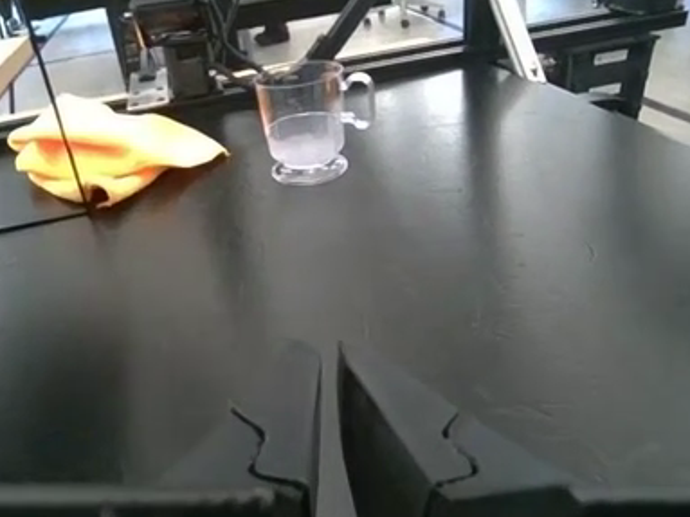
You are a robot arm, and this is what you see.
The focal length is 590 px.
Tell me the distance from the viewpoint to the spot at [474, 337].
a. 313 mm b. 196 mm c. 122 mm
a
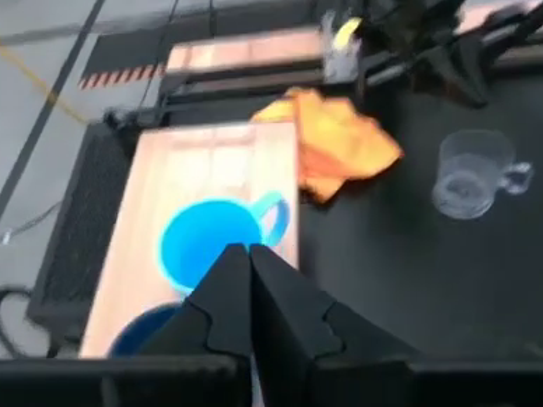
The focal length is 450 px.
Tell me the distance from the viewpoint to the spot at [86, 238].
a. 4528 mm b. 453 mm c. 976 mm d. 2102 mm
c
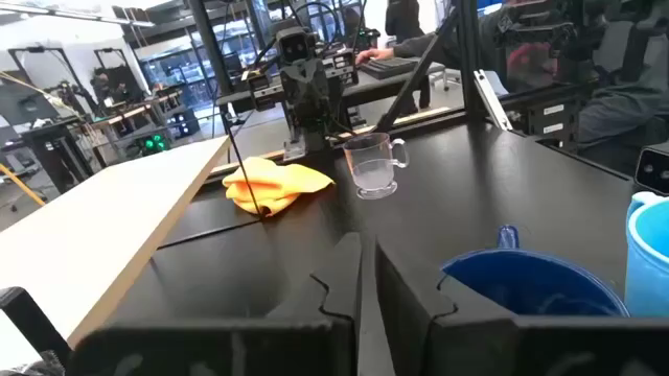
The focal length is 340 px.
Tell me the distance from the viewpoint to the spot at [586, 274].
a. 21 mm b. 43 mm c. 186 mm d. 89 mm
c
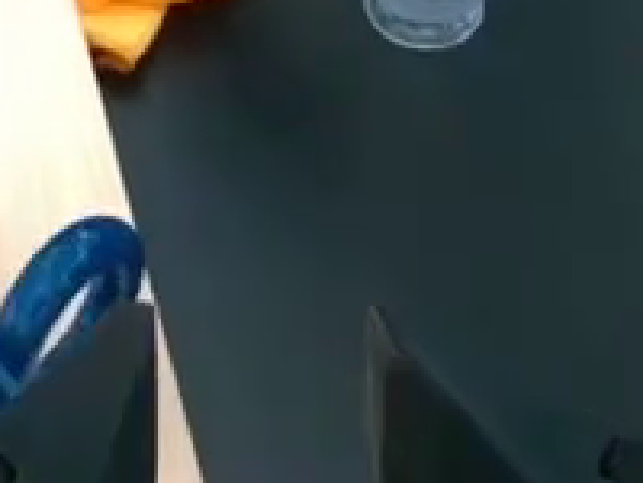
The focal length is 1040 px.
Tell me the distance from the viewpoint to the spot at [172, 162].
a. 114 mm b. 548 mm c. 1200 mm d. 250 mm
b
